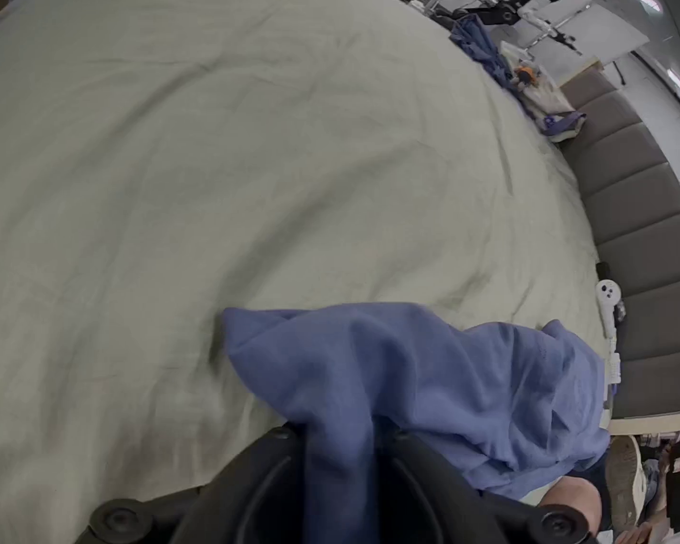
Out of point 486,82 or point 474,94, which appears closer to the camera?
point 474,94

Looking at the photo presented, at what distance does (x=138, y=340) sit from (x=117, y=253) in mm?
42

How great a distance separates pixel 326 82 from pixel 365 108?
4.1 centimetres

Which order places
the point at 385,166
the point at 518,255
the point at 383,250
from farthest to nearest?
the point at 518,255
the point at 385,166
the point at 383,250

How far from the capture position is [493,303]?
20.5 cm

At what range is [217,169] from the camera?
13.3cm

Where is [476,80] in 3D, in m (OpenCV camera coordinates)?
(0.280, -0.411, 0.435)

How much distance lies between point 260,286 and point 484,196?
0.803ft

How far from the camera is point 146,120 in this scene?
121mm

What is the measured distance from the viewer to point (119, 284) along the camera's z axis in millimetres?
95

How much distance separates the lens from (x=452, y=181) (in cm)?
23.0

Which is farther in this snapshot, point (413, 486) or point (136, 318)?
point (136, 318)

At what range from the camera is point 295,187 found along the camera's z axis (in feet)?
0.494

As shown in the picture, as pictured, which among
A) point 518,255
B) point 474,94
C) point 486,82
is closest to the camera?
point 518,255

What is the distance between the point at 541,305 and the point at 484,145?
0.705ft

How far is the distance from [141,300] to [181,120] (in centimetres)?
11.1

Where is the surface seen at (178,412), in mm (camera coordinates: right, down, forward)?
(-69, 57, 90)

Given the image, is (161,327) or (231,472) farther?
(161,327)

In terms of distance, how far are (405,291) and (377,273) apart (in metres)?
0.022

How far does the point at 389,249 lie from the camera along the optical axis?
0.168 m

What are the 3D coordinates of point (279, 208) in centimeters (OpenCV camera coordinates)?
(-3.2, -3.5, 14.2)

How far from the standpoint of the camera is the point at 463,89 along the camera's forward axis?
0.361 m

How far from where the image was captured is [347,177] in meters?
0.171
